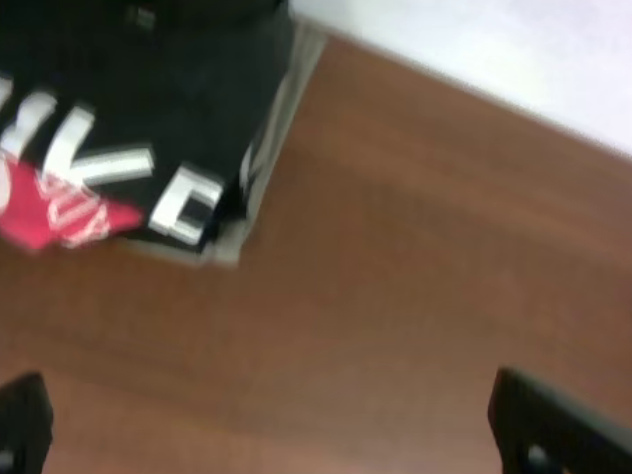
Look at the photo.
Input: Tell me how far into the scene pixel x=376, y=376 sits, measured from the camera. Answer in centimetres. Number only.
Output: 44.5
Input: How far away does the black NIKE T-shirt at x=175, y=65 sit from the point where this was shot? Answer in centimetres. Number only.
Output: 29.1
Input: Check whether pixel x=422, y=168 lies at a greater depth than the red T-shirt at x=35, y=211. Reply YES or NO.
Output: YES.
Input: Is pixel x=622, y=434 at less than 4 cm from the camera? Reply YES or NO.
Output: NO.
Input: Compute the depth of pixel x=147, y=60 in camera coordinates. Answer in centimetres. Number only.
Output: 28.7
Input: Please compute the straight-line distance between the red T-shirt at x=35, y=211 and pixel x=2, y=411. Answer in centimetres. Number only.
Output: 27.6
